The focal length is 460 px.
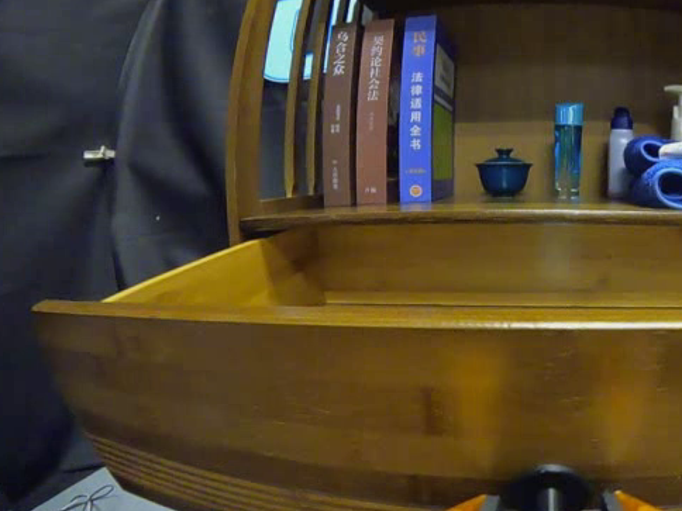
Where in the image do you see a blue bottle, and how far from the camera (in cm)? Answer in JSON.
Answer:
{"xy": [568, 149], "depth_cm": 55.3}

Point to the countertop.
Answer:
(544,213)

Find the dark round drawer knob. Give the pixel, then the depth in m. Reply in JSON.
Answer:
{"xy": [544, 506], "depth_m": 0.110}

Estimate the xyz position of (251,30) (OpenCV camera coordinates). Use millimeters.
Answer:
(-123, -259, 422)

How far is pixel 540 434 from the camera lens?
0.405ft

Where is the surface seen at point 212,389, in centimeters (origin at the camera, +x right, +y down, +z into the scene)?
(-5.6, 5.6, 17.5)

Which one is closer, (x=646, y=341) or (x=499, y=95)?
(x=646, y=341)

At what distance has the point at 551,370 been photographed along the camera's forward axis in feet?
0.389

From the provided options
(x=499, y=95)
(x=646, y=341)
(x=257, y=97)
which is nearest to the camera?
(x=646, y=341)

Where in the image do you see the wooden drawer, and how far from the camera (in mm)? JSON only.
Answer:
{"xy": [544, 390], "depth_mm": 121}

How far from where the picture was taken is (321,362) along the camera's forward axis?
15.0 centimetres

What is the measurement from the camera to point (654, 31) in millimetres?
532

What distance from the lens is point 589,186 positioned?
613 millimetres

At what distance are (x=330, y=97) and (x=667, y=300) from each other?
18.50 inches

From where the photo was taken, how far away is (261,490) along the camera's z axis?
0.582 ft

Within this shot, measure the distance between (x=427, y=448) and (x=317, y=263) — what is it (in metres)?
0.355

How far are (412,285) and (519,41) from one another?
492 mm

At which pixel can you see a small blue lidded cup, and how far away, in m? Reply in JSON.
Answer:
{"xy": [503, 173], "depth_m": 0.559}

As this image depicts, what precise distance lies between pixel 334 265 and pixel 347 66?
28.3cm

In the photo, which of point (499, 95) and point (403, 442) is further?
point (499, 95)

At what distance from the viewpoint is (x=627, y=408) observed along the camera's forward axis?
0.110 m

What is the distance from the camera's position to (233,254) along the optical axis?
35.5cm
